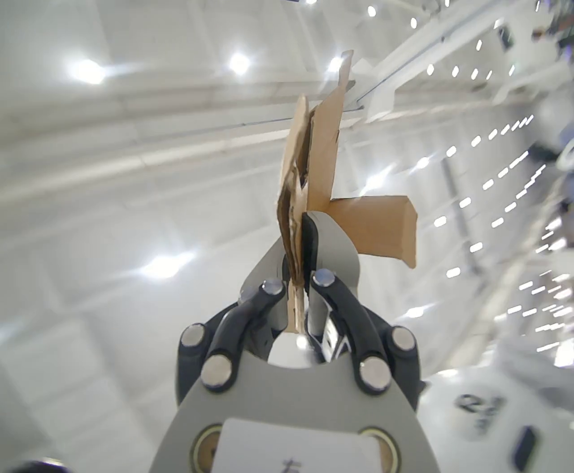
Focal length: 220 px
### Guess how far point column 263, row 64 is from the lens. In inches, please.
111.8

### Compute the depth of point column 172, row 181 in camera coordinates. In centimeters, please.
249.2

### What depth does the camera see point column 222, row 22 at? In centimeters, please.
260.5

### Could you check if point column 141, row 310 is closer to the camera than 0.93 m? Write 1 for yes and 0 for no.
0

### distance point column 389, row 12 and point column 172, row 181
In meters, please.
4.811

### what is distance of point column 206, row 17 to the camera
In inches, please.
99.3

